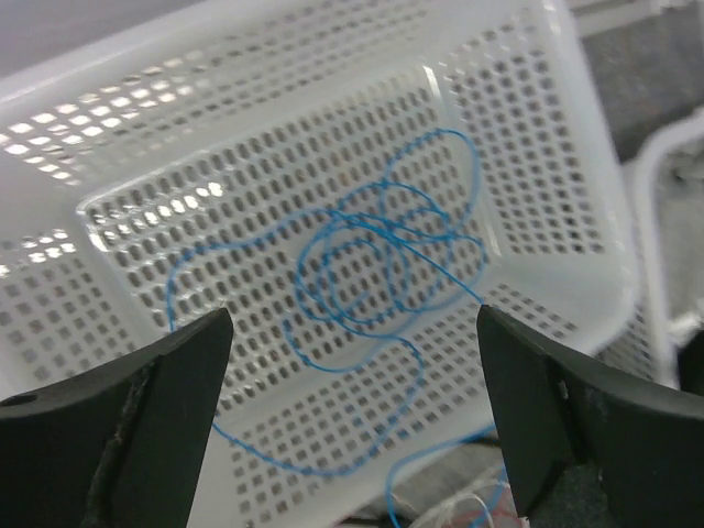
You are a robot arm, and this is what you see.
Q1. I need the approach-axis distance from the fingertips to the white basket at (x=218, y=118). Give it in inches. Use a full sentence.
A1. Depth-wise, along the approach, the white basket at (x=218, y=118) lies in front of the fingers by 6.7 inches.

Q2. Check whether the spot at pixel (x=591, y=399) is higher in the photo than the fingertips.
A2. No.

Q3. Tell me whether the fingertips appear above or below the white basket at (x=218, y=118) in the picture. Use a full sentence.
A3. In the picture, the fingertips are below the white basket at (x=218, y=118).

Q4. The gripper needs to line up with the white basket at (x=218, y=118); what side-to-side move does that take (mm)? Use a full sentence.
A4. The off-center distance of the white basket at (x=218, y=118) from the gripper centerline is 89 millimeters to the left.

